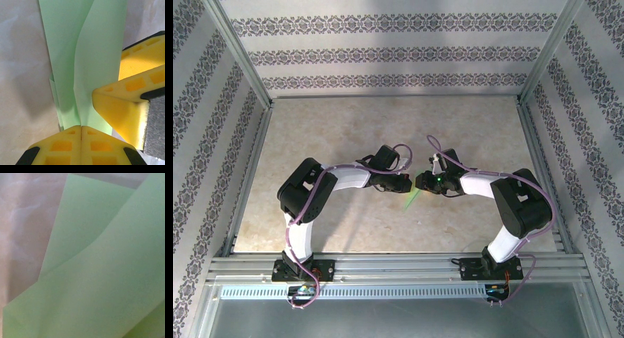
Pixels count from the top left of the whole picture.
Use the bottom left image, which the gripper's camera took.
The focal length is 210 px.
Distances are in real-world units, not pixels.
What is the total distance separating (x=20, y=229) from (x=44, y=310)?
0.045 meters

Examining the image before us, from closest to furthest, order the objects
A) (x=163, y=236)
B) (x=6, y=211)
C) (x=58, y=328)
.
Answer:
(x=163, y=236)
(x=58, y=328)
(x=6, y=211)

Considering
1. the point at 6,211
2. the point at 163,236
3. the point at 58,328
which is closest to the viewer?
the point at 163,236

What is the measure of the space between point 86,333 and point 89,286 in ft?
0.063

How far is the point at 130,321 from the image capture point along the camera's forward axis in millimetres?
78

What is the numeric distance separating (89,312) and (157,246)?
0.118 ft

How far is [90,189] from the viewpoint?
0.289 feet

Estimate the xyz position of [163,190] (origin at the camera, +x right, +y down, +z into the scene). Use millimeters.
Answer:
(26, -21, 71)

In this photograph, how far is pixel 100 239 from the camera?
85 mm

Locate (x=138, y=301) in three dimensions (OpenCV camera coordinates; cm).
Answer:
(2.0, 1.6, 7.6)

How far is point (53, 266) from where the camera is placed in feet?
0.329

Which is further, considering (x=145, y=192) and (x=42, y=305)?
(x=42, y=305)

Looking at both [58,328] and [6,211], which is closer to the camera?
[58,328]

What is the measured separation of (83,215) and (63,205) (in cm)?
1.2

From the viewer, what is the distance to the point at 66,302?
0.093 m

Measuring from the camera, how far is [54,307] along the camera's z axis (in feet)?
0.327

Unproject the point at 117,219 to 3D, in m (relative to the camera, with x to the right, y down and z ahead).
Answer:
(0.013, -0.013, 0.081)

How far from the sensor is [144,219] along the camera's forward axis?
0.074 m

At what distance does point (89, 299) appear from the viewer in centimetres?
8.4

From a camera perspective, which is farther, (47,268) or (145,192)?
(47,268)

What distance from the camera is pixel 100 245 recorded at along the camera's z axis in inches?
3.34
